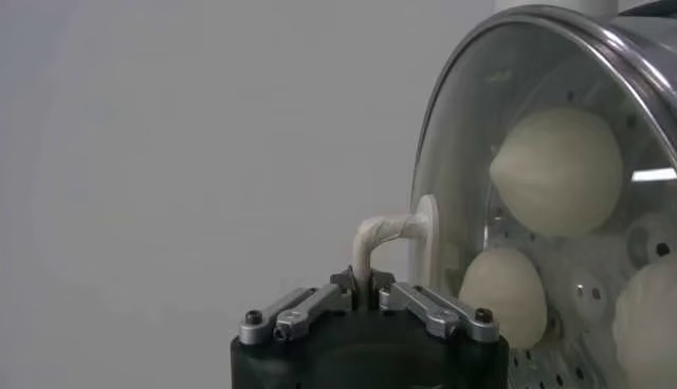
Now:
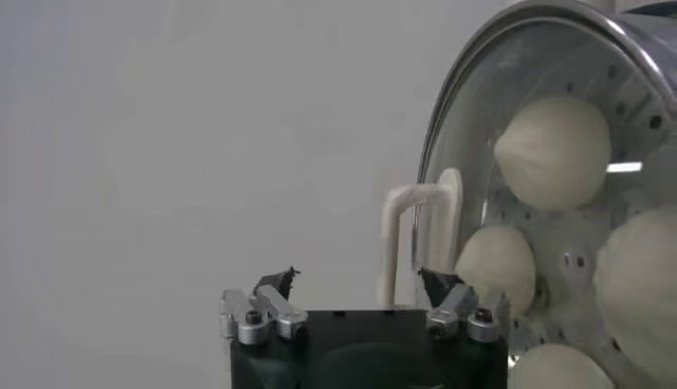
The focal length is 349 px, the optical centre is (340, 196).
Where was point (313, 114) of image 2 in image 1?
[301, 130]
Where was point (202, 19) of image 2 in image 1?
[179, 39]
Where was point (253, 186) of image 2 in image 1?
[243, 210]
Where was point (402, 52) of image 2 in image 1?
[390, 58]
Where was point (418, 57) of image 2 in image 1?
[407, 62]
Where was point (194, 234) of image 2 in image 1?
[184, 263]
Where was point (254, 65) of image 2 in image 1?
[236, 83]
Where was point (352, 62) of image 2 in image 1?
[338, 73]
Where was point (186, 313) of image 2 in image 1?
[181, 347]
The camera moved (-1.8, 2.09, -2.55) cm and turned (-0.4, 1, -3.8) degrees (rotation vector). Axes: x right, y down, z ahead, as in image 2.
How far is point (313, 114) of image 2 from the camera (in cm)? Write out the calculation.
Same point in image 1: (301, 130)
Lens distortion: small
Corrected for the turn = (301, 130) rotated by (0.4, -1, 3.8) degrees = (299, 125)
Parallax in x = 299 - 313 = -14 px
Pixels from centre = 299 - 340 = -41 px
Depth = (focal length * move right - pixels from centre * move ahead) / parallax = (349 * (-1.8) - (-41) * (-2.55)) / (-14) = (-628.2 - 104.55) / (-14) = -732.75 / (-14) = 52.3 cm
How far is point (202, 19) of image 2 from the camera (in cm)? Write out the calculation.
Same point in image 1: (179, 39)
Lens distortion: small
Corrected for the turn = (179, 39) rotated by (0.4, -1, 3.8) degrees = (182, 24)
Parallax in x = 182 - 202 = -20 px
Pixels from centre = 182 - 340 = -158 px
Depth = (focal length * move right - pixels from centre * move ahead) / parallax = (349 * (-1.8) - (-158) * (-2.55)) / (-20) = (-628.2 - 402.9) / (-20) = -1031.1 / (-20) = 51.6 cm
